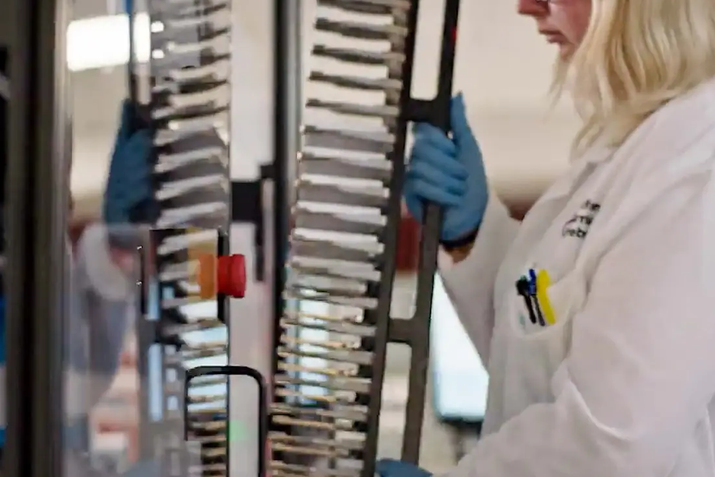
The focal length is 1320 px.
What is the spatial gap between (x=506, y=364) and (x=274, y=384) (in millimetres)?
362

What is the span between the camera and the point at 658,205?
3.49 ft

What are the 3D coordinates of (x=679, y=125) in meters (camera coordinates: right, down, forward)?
(0.27, -0.09, 1.10)

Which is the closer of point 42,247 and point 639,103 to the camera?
point 42,247

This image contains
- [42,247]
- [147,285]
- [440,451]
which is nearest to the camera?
[42,247]

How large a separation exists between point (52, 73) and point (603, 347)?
524 millimetres

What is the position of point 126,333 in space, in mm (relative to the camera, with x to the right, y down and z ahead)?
(-165, 68, 939)

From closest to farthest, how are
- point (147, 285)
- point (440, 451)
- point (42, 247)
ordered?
point (42, 247)
point (147, 285)
point (440, 451)

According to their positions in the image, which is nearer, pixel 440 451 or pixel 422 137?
pixel 422 137

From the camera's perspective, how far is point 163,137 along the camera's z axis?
1.09 m

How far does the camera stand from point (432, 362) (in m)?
4.97

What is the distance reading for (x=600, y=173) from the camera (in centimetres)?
118

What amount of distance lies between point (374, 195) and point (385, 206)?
0.02 meters

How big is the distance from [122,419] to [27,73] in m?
0.30

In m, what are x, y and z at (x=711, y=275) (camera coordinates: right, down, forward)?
(0.28, 0.03, 1.03)

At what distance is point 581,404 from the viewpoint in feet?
3.44

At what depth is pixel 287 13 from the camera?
73.6 inches

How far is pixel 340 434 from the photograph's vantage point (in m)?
1.36

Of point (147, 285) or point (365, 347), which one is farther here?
point (365, 347)

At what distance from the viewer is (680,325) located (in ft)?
3.37

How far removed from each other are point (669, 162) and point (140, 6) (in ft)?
1.45

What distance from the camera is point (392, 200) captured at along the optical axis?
1370 millimetres

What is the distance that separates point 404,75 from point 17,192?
723mm
